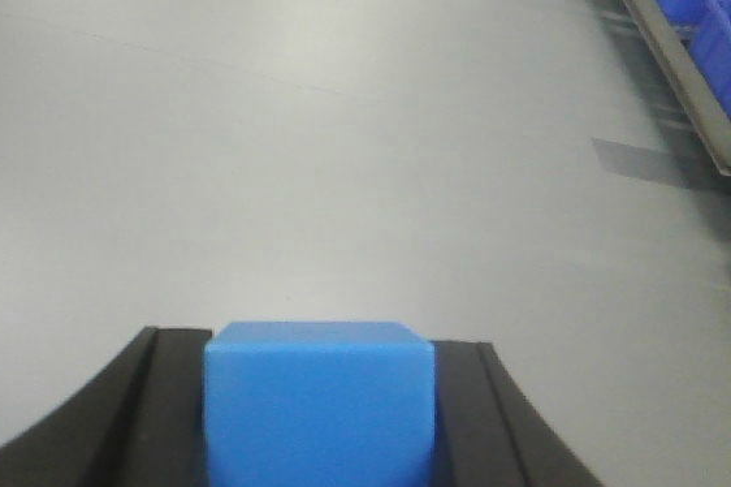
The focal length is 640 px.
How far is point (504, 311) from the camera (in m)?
1.377
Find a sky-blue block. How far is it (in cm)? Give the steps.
Pixel: (319, 408)
Edge pixels: (208, 449), (431, 449)
Apparent size = 431 - 208 = 223 px
Physical size ≈ 3.2 cm
Distance = focal length × physical size / apparent size = 640 × 3.2 / 223 = 9.2 cm
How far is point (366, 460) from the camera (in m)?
0.093
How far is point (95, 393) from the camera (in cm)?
9.1
